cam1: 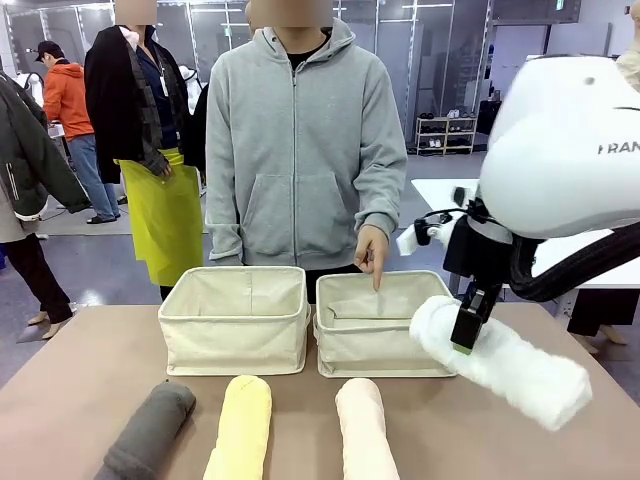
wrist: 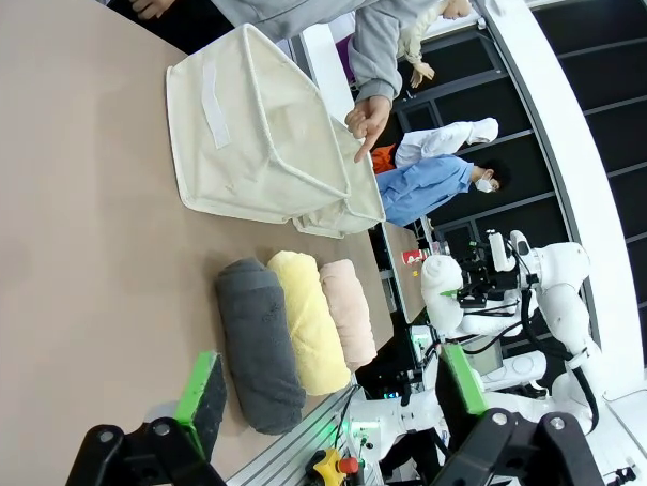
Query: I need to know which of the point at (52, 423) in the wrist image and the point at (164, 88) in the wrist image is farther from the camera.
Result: the point at (164, 88) in the wrist image
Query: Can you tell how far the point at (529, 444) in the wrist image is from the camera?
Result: 0.08 metres
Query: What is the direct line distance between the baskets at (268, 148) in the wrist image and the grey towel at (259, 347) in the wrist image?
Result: 0.22 metres
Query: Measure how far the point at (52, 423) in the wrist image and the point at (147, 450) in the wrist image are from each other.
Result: 0.22 metres
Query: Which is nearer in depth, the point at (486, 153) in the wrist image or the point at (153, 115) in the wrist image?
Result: the point at (153, 115) in the wrist image
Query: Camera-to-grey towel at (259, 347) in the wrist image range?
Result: 0.42 metres
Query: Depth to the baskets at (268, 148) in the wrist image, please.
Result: 0.42 metres
